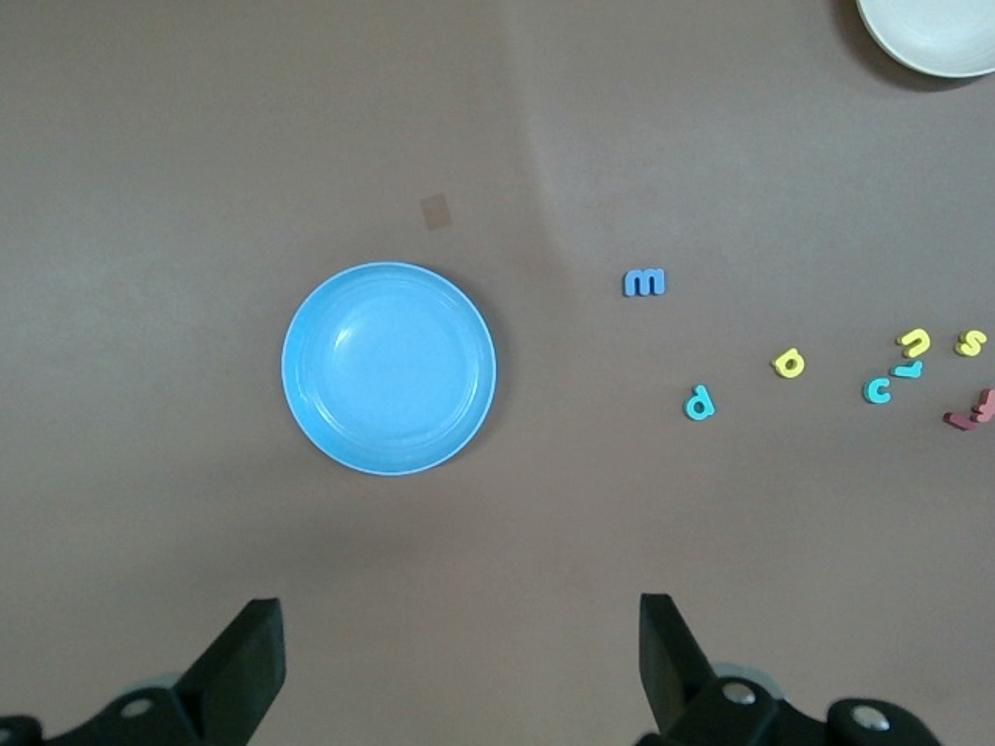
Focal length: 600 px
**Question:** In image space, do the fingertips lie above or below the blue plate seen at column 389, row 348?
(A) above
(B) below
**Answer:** B

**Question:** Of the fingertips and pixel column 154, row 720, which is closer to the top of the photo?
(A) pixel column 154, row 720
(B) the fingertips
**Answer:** B

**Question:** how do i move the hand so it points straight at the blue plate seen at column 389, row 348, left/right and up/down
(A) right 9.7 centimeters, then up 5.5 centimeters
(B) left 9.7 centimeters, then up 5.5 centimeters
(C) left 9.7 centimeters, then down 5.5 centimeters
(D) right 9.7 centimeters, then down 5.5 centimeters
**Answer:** B

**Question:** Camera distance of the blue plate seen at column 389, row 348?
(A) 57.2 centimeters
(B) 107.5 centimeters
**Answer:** A

